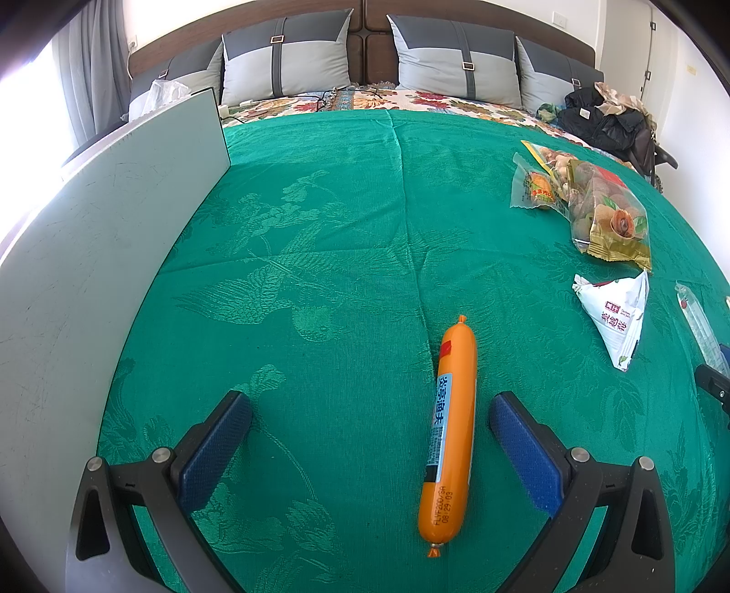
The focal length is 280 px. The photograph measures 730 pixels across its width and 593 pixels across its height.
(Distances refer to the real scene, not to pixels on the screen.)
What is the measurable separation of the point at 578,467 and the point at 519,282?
0.402 feet

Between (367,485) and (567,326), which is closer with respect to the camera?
(367,485)

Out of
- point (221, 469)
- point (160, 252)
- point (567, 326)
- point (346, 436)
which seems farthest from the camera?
point (160, 252)

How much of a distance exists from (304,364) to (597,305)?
0.547 feet

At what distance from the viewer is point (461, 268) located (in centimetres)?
15.9

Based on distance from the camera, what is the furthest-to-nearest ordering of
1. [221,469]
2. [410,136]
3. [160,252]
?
[410,136], [160,252], [221,469]

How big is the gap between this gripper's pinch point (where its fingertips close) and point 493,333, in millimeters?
68

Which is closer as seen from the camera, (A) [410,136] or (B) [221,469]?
(B) [221,469]

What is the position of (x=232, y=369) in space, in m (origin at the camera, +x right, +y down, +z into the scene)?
(-0.065, 0.027, 0.121)

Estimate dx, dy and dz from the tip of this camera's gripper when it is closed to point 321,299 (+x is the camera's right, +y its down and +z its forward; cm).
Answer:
(-2.4, -4.2, 1.6)

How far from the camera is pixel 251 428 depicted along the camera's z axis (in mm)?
106

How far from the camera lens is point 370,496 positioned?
9.1 cm

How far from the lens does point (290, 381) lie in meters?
0.12

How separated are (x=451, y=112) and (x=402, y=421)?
0.86 metres

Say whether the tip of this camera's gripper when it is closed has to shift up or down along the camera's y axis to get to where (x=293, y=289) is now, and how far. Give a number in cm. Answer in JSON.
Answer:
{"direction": "up", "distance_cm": 4.8}

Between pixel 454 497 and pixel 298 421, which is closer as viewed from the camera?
pixel 454 497

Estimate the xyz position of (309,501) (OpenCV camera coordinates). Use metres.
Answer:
(-0.023, 0.072, 0.089)

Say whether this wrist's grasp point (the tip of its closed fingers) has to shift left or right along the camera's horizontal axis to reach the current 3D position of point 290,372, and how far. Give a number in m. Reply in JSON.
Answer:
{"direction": "left", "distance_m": 0.035}

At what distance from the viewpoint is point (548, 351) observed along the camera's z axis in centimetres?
12.6

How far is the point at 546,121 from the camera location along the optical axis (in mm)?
778

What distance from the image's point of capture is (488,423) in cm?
10.6

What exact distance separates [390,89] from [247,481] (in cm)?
124.6

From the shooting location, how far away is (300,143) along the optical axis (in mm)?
285

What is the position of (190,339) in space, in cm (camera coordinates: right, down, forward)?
(-9.7, 1.4, 13.1)

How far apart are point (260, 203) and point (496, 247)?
0.18m

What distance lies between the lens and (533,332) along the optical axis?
133 mm

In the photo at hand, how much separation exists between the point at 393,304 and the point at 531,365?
78mm
